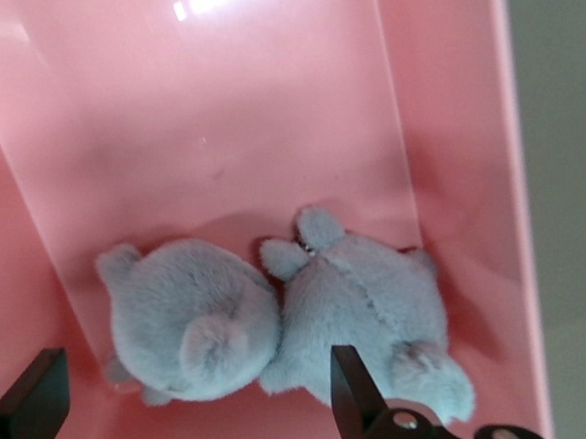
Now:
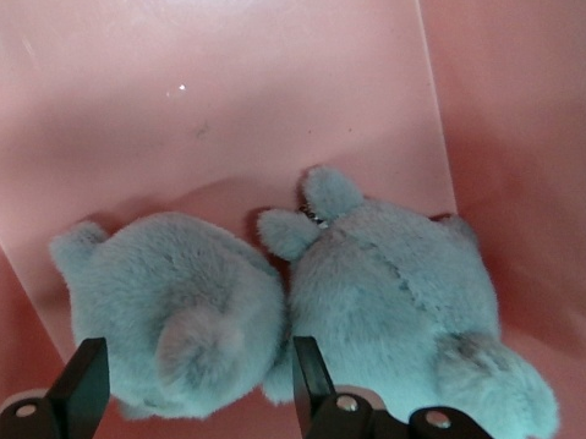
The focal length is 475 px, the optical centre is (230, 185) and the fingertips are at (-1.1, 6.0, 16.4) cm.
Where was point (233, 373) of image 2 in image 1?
[238, 365]
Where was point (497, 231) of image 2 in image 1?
[448, 263]
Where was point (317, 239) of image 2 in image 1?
[306, 264]
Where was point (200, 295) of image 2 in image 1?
[214, 305]
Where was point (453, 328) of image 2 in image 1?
[406, 337]
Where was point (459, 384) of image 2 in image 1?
[405, 378]
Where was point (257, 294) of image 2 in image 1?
[258, 306]
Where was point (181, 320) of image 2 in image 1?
[201, 323]
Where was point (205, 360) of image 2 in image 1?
[219, 352]
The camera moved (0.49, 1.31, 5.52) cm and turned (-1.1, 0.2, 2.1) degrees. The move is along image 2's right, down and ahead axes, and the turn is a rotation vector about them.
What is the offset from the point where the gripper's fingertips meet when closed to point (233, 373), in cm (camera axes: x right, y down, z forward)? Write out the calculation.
Match in image 1: (238, 365)
Lens distortion: small
Without the rotation = (238, 365) rotated by (1.1, -0.2, -2.1) degrees = (243, 354)
Disparity in y = 354 − 373 = -19 px
Pixels from centre = 354 − 185 = 169 px
Depth = (focal length × move down − pixels from centre × move ahead) ÷ disparity = (475 × 1.31 − 169 × 5.52) ÷ (-19) = (622.25 − 932.88) ÷ (-19) = -310.63 ÷ (-19) = 16.3 cm
Right of the camera = (x − centre x) × depth ÷ focal length = (233 − 230) × 16.3 ÷ 475 = 0.1 cm
Down from the camera = (y − centre y) × depth ÷ focal length = (373 − 185) × 16.3 ÷ 475 = 6.5 cm
Offset = (right, down, depth) − fingertips = (0.1, 6.5, 16.3) − (-1.1, 6.0, 16.4) = (1.2, 0.5, -0.1) cm
If I closed now, would that point be between the fingertips? yes
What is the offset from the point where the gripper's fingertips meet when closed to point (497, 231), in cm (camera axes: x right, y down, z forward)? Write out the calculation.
Match in image 1: (448, 263)
Lens distortion: small
Without the rotation = (448, 263) rotated by (1.1, -0.2, -2.1) degrees = (448, 246)
Disparity in x = 448 − 497 = -49 px
Pixels from centre = 448 − 230 = 218 px
Depth = (focal length × move right − pixels from centre × move ahead) ÷ disparity = (475 × 0.49 − 218 × 5.52) ÷ (-49) = (232.75 − 1203.36) ÷ (-49) = -970.61 ÷ (-49) = 19.8 cm
Right of the camera = (x − centre x) × depth ÷ focal length = (497 − 230) × 19.8 ÷ 475 = 11.1 cm
Down from the camera = (y − centre y) × depth ÷ focal length = (231 − 185) × 19.8 ÷ 475 = 1.9 cm
Offset = (right, down, depth) − fingertips = (11.1, 1.9, 19.8) − (-1.1, 6.0, 16.4) = (12.2, -4.1, 3.4) cm
If I closed now, would that point be between the fingertips? no
